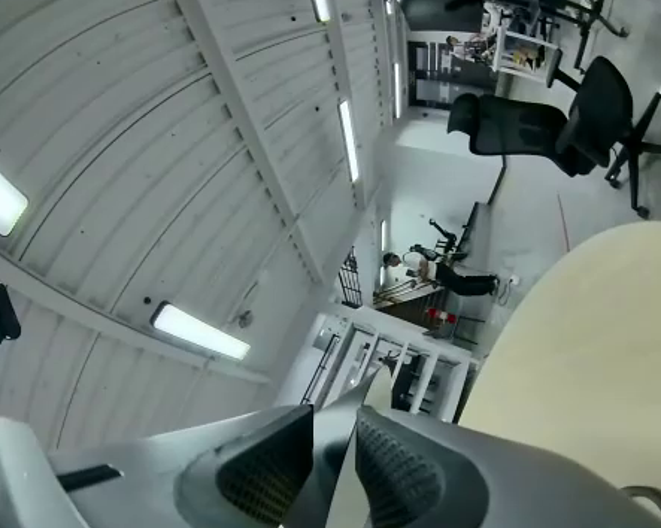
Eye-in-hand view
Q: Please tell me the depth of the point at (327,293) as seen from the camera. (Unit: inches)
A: 158.4in
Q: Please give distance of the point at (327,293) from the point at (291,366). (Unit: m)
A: 1.416m
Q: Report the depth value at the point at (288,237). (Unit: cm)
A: 317.6cm
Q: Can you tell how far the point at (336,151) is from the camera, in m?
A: 3.725m
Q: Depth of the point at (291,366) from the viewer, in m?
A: 3.514m
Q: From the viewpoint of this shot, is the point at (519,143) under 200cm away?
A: Yep
